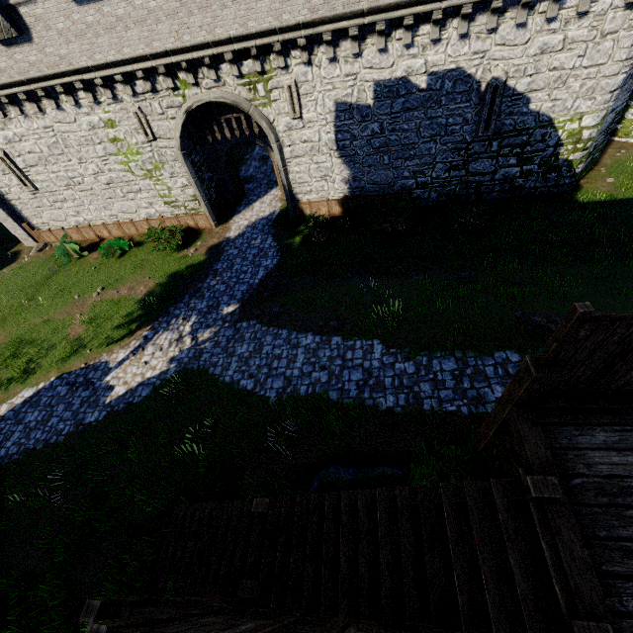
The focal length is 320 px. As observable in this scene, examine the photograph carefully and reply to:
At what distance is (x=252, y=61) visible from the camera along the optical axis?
12969mm

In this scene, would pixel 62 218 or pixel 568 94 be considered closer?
pixel 568 94

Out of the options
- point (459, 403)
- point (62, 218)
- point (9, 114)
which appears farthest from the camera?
point (62, 218)

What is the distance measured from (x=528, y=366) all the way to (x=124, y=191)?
21157 mm

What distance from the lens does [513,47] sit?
12188 mm

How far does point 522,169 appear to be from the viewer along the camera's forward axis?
15656 millimetres

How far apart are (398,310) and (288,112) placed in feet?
34.3

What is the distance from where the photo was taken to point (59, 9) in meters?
11.9

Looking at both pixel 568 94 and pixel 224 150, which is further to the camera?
pixel 224 150

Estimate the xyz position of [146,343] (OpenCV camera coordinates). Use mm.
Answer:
(-7604, 1219, 14188)

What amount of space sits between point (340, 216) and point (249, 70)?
786 centimetres

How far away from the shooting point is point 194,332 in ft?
46.4

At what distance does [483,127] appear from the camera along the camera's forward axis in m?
14.2

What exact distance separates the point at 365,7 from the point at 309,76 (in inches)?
121

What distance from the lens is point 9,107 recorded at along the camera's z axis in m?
15.1

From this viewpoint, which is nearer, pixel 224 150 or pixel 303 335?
pixel 303 335

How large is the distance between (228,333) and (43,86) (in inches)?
539

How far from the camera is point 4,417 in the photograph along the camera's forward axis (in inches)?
505

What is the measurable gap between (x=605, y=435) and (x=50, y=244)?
27.9 meters

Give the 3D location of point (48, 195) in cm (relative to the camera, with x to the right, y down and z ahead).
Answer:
(-1582, -717, 1872)

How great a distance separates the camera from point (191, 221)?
19.2m

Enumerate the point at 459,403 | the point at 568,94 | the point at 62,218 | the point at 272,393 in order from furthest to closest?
the point at 62,218 → the point at 568,94 → the point at 272,393 → the point at 459,403

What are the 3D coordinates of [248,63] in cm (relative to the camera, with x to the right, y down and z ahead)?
(-281, -1049, 1313)
